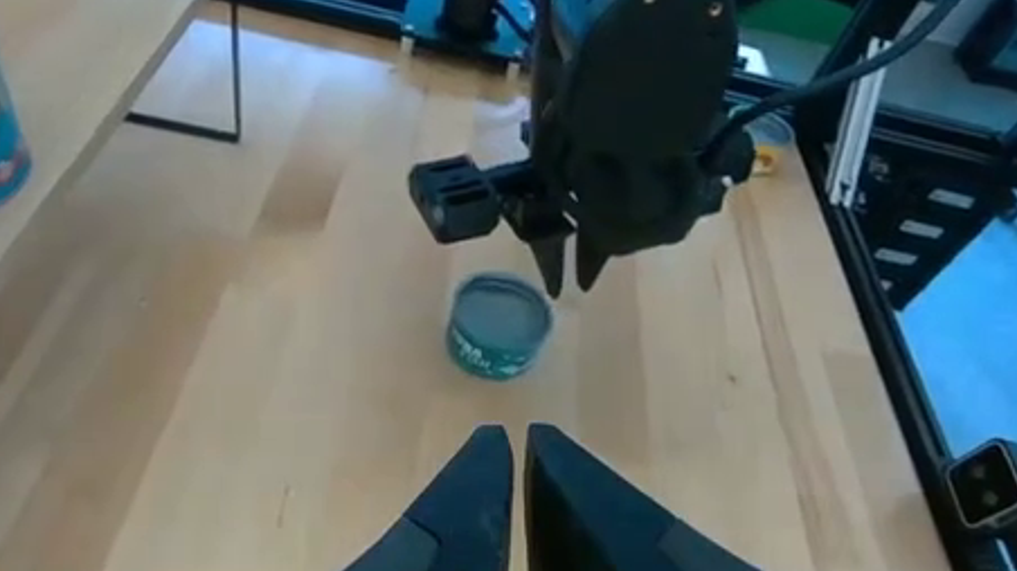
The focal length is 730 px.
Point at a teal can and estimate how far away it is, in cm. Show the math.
Location: (498, 329)
Endpoints: (452, 304), (541, 348)
Size in pixels = √((541 − 452)² + (348 − 304)²) = 99 px
Physical size ≈ 6.3 cm
Depth = focal length × physical size ÷ size in pixels = 730 × 6.3 ÷ 99 = 46.5 cm
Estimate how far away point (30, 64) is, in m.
0.348
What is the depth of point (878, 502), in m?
0.459
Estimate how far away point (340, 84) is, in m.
0.651
